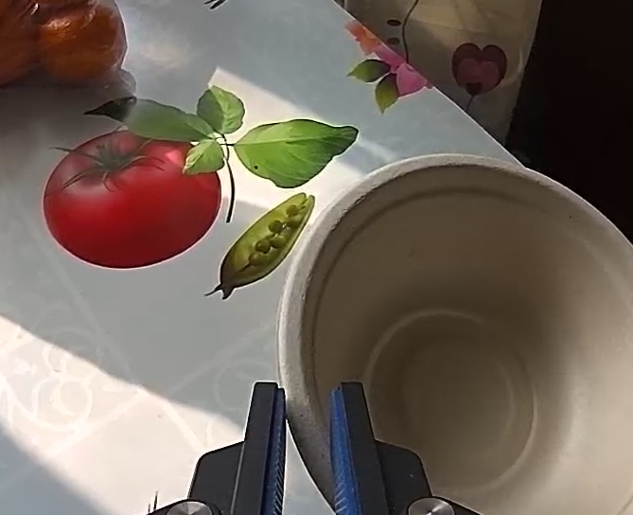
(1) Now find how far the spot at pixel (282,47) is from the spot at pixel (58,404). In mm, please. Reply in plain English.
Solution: The straight-line distance between the spot at pixel (58,404) and the spot at pixel (282,47) is 186 mm.
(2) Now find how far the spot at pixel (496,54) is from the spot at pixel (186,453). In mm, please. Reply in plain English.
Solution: The straight-line distance between the spot at pixel (186,453) and the spot at pixel (496,54) is 361 mm.
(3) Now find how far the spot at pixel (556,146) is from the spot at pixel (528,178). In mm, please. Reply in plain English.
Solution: The straight-line distance between the spot at pixel (528,178) and the spot at pixel (556,146) is 792 mm.
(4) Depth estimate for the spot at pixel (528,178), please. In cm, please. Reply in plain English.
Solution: The camera sees the spot at pixel (528,178) at a depth of 18.1 cm.
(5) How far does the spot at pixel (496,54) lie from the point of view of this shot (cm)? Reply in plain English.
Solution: The spot at pixel (496,54) is at a depth of 40.2 cm.
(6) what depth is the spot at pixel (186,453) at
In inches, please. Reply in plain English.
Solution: Seen from the camera, the spot at pixel (186,453) lies at a depth of 6.5 in.
